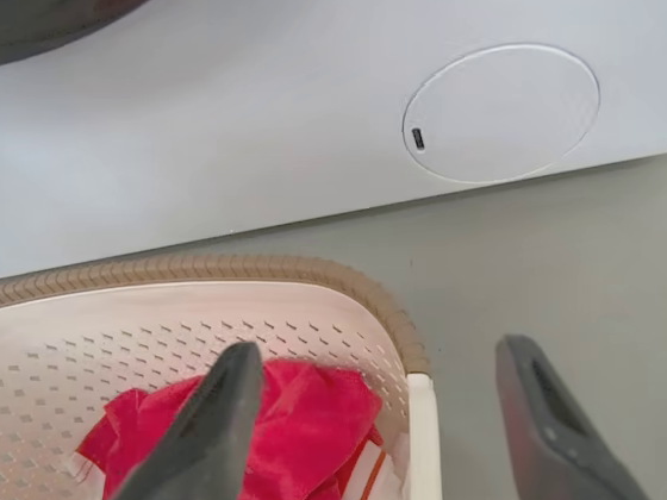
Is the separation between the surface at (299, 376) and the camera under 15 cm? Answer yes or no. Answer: no
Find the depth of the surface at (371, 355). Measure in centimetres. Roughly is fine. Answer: Approximately 31 cm.
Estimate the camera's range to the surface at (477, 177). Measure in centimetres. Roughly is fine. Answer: Depth: 42 cm.
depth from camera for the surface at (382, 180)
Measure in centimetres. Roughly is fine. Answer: Roughly 43 cm.
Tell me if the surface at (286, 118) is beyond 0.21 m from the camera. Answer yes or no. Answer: yes
